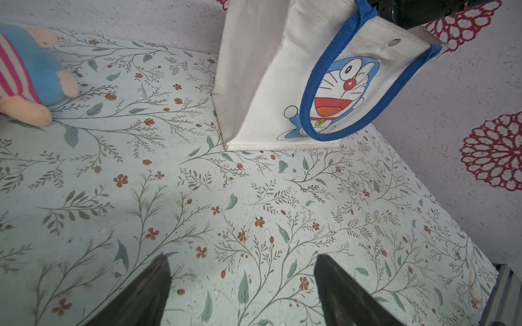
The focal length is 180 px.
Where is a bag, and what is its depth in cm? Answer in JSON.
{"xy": [316, 63], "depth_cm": 22.1}
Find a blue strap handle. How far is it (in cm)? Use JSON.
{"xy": [367, 12], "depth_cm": 17.7}
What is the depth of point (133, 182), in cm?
24.3
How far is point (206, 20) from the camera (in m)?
0.45
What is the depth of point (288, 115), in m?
0.30
